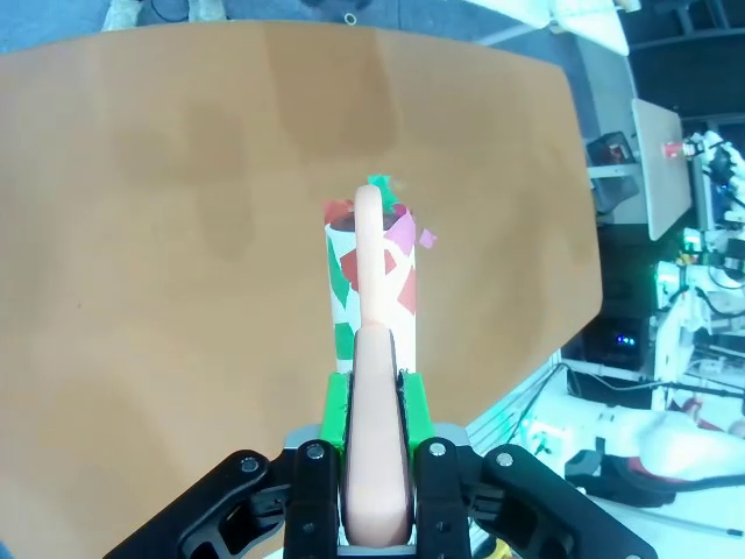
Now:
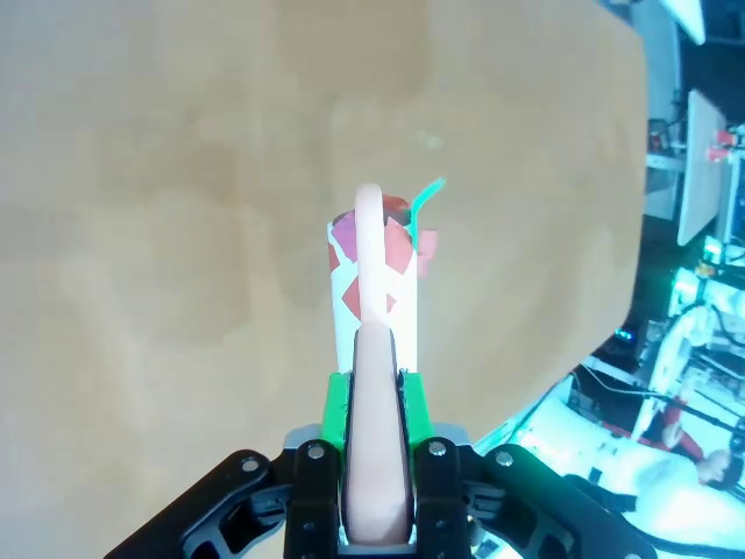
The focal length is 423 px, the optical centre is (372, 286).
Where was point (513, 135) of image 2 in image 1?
[457, 172]
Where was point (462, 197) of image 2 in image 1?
[426, 220]
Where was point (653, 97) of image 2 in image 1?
[609, 113]
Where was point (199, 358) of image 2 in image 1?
[266, 340]
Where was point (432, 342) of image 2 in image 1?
[424, 327]
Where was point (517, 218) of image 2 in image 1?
[472, 231]
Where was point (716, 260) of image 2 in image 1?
[698, 248]
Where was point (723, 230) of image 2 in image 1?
[705, 220]
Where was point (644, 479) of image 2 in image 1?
[642, 435]
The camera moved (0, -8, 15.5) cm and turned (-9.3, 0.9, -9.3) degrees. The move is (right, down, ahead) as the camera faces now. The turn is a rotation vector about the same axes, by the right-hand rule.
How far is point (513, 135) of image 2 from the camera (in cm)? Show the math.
Same point in image 1: (457, 172)
Lens distortion: too large to triangulate
Depth by eye ≈ 40.5 cm
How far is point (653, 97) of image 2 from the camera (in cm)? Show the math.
Same point in image 1: (609, 113)
Lens distortion: too large to triangulate
Depth by eye ≈ 270.2 cm
